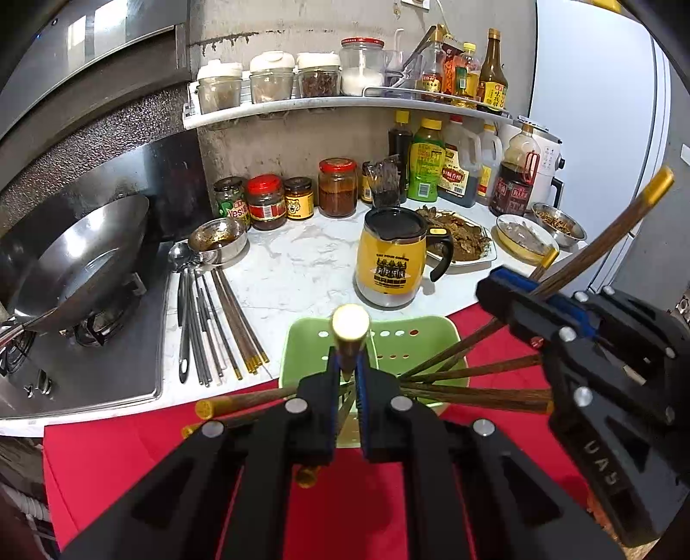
Depth check: is point (x=521, y=162) in front of point (x=179, y=161) from the camera's point of view?
no
Compute the depth of point (x=421, y=452) in camera coordinates. Report lengths in centimetres. Leave out the unit.
5.8
Report the depth value at point (x=439, y=164). Report lengths in centimetres. Leave out the unit.
62.7
